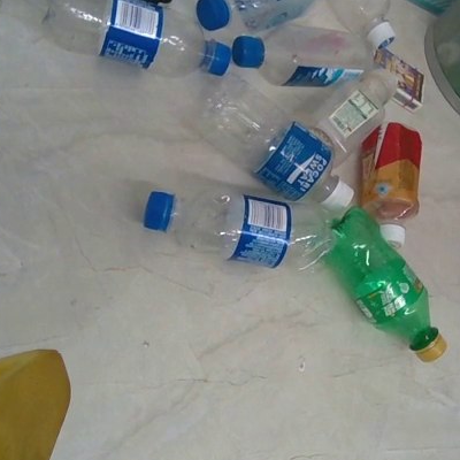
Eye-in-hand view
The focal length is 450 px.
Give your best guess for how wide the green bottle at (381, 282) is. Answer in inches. It measures about 2.3 in.
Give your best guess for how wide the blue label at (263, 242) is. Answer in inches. It measures about 1.6 in.
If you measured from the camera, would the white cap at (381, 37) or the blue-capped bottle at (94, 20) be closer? The blue-capped bottle is closest.
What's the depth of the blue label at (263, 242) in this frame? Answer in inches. Roughly 14.1 in.
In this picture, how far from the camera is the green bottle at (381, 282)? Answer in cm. The camera is 40.3 cm from the green bottle at (381, 282).
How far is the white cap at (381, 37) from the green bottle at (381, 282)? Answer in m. Looks like 0.318 m.
